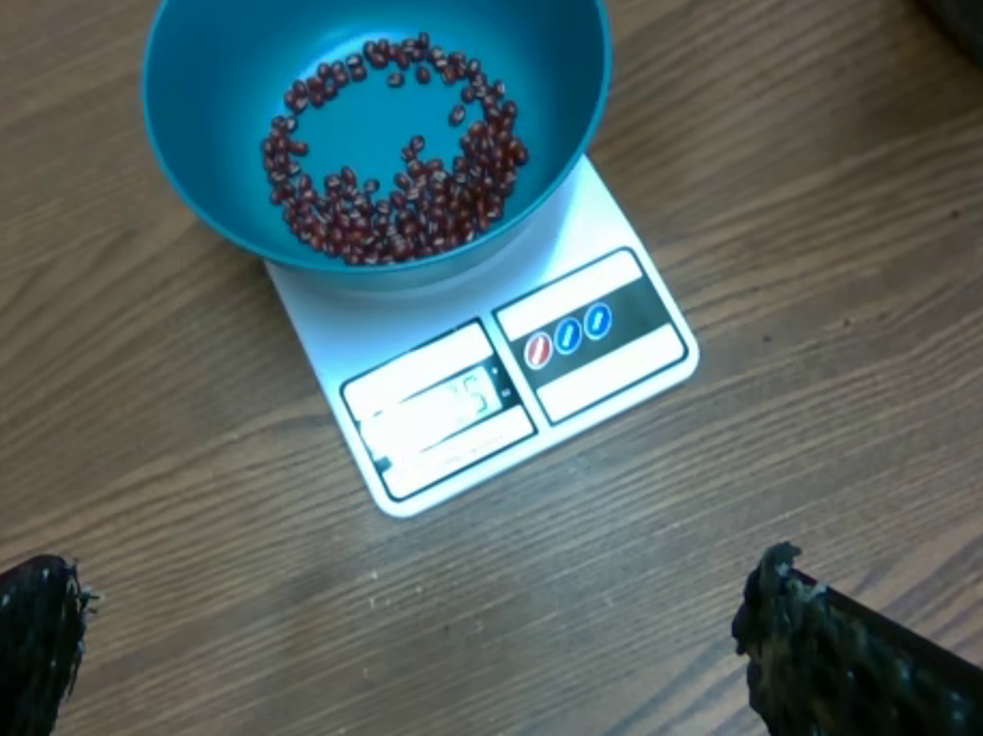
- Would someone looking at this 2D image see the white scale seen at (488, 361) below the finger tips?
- No.
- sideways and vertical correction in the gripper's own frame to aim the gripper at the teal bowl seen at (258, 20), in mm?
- The sideways and vertical offset from the gripper's axis to the teal bowl seen at (258, 20) is 67 mm to the left and 69 mm up.
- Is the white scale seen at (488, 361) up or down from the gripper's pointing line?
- In the gripper frame, the vertical direction toward the white scale seen at (488, 361) is down.
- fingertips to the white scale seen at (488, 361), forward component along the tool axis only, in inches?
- Still 7.6 in.
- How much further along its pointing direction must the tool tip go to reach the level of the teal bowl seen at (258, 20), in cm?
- Around 24.9 cm to go.
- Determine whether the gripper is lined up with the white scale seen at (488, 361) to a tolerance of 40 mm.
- no
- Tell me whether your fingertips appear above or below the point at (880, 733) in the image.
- The fingertips appear above the point at (880, 733) in the image.
